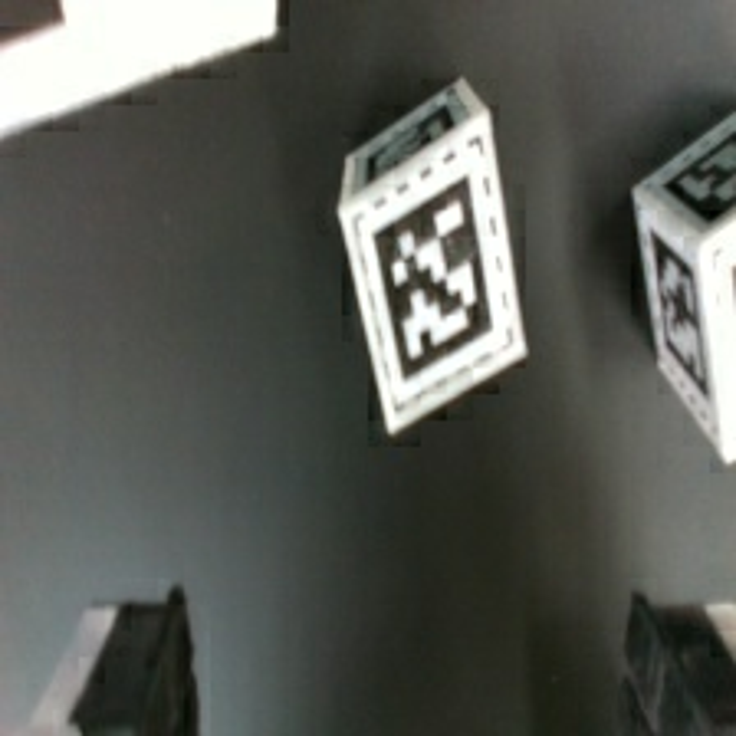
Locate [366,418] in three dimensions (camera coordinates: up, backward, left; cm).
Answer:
(-0.9, -14.8, 0.2)

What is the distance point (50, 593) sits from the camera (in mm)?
161

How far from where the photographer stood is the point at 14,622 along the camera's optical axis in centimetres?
16.3

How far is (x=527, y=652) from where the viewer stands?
0.544 feet

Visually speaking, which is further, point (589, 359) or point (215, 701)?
point (215, 701)

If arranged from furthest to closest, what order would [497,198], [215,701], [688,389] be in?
[215,701], [688,389], [497,198]

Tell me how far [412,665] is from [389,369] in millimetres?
77

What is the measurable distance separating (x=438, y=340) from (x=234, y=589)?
0.284 feet

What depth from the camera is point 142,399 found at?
0.147 metres

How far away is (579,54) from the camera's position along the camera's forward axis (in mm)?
127

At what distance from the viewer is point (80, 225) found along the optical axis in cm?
13.6

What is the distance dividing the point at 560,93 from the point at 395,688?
0.368ft

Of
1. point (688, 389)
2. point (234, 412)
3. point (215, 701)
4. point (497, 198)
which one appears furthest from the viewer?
point (215, 701)

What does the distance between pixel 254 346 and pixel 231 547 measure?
3.8 cm

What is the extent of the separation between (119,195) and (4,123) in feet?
0.095

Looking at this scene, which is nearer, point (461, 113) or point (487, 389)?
point (461, 113)

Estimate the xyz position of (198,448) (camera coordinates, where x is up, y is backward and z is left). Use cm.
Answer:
(-1.4, -15.0, 5.0)

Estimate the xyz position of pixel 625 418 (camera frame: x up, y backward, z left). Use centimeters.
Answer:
(-0.9, -14.8, -7.2)

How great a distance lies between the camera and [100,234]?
0.448 ft

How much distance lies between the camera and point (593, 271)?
0.138 m

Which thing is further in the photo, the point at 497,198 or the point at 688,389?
the point at 688,389

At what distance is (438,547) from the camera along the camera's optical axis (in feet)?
0.516

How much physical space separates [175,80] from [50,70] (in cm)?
3.0
